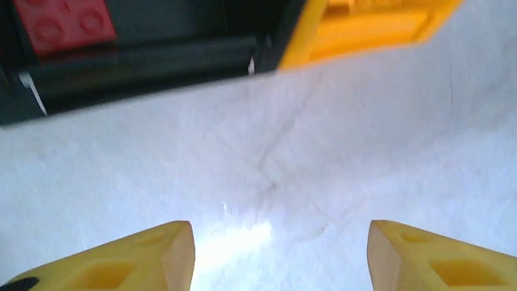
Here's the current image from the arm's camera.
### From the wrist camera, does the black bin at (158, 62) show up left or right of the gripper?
That's left.

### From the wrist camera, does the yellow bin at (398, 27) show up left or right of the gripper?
That's right.

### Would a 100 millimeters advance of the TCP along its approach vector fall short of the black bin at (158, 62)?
No

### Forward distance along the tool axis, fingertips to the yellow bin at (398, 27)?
It's 142 millimeters.

